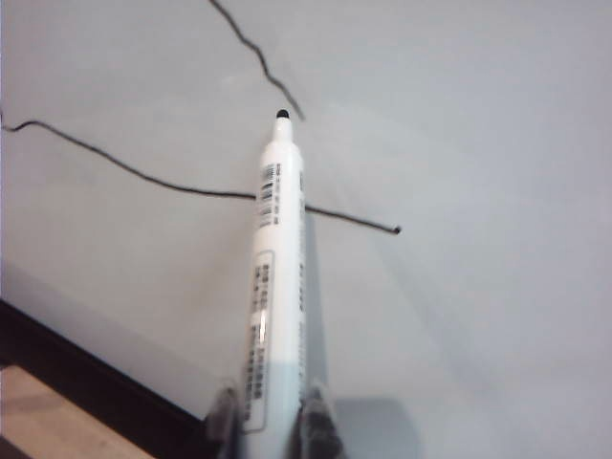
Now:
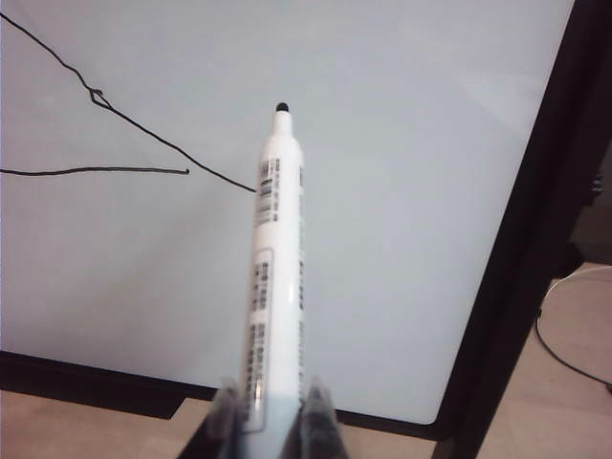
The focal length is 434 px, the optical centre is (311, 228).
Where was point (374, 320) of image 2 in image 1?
out of view
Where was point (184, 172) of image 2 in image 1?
[389, 228]
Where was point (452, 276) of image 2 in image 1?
out of view
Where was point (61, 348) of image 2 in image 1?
[180, 392]
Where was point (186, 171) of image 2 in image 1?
[394, 227]
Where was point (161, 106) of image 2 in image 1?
[379, 117]
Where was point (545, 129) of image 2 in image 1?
out of view
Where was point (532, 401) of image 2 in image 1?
out of view
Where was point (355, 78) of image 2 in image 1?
out of view
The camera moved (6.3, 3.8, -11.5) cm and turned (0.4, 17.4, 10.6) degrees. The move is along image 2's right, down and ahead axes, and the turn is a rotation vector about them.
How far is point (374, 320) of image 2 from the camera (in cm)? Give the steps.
Match in image 1: out of view, so can't triangulate
Depth ≈ 32.9 cm
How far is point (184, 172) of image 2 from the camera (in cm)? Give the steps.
Match in image 1: (389, 228)
Lens distortion: small
With the camera's turn undone = (389, 228) rotated by (-0.4, -17.4, -10.6) degrees = (256, 229)
Shift in x = 256 − 184 = 72 px
Pixels from centre = 256 − 311 = -55 px
Depth = (focal length × move right − pixels from centre × move ahead) / shift = (434 × 6.3 − (-55) × (-11.5)) / 72 = (2734.2 − 632.5) / 72 = 2101.7 / 72 = 29.2 cm
